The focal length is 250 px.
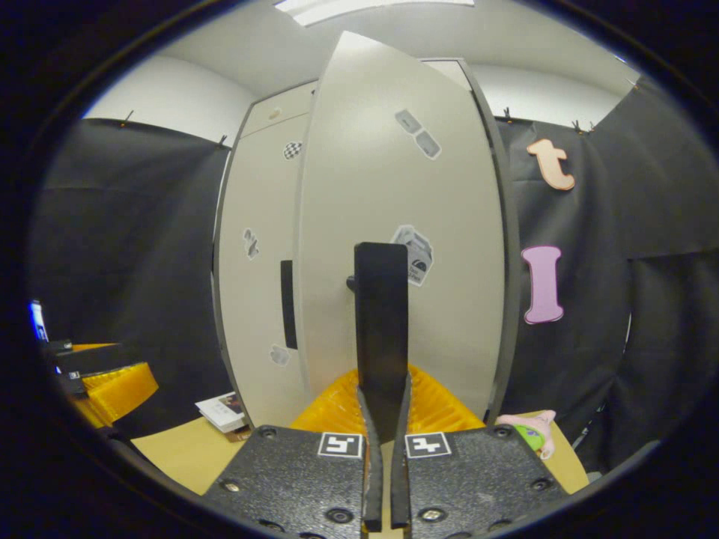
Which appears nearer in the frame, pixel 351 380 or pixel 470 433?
pixel 470 433

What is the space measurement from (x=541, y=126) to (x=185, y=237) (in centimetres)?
170.2

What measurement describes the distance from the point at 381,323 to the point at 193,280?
1121mm

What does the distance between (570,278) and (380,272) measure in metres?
0.91

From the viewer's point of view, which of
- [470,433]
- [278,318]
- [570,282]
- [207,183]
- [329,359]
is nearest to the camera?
[470,433]

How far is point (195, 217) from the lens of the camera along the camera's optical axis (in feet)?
3.00

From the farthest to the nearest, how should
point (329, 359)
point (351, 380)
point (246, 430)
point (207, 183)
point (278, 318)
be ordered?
point (207, 183), point (246, 430), point (278, 318), point (329, 359), point (351, 380)

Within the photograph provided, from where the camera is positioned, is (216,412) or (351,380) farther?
(216,412)

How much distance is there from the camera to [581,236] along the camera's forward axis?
0.60 metres

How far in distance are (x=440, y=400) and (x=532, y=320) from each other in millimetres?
825

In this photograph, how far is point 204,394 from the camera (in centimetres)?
85.8

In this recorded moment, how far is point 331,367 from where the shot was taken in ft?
0.47

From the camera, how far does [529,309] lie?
2.221 feet

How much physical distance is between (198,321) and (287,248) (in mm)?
898

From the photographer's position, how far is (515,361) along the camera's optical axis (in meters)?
0.69

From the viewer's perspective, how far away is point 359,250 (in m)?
0.11

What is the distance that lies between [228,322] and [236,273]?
0.12m

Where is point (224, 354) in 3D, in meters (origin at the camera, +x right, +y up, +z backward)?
(-0.307, -0.209, -0.443)

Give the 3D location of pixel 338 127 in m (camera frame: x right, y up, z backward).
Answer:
(-0.020, 0.126, -0.157)

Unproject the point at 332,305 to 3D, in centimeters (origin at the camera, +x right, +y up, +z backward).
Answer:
(-1.7, -2.6, -14.9)

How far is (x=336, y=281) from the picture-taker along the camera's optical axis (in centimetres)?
15.0

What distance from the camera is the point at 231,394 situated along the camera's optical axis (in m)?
0.65

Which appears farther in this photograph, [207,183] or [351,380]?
[207,183]
